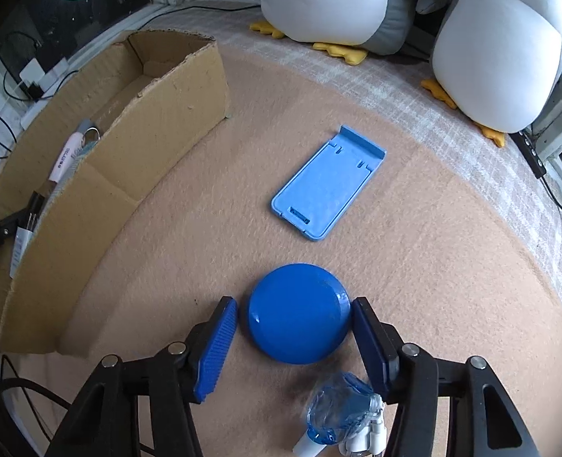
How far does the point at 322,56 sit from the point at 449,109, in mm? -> about 136 mm
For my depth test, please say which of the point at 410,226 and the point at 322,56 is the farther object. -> the point at 322,56
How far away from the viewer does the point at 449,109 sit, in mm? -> about 170 mm
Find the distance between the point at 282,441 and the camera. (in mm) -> about 94 mm
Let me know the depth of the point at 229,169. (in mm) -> about 150 mm
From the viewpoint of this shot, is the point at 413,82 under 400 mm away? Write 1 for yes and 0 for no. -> 1
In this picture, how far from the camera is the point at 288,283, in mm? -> about 112 mm
